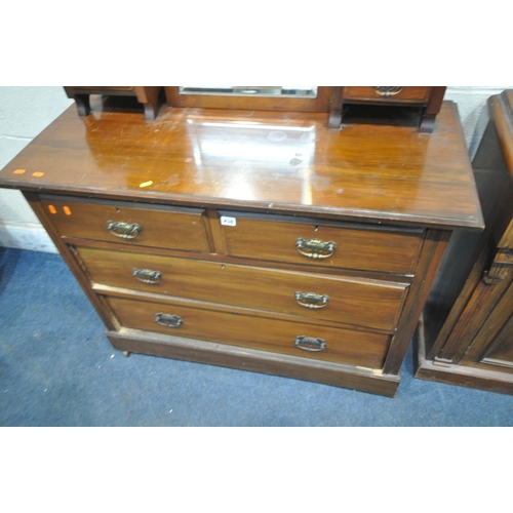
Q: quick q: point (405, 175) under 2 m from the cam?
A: yes
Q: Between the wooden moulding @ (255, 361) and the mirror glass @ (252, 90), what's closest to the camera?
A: the mirror glass
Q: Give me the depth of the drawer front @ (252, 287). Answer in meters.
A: 1.37 m
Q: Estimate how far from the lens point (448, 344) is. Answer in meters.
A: 1.52 m
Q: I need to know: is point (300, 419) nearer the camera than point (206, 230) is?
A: no
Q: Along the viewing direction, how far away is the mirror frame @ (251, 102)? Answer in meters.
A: 1.38 m
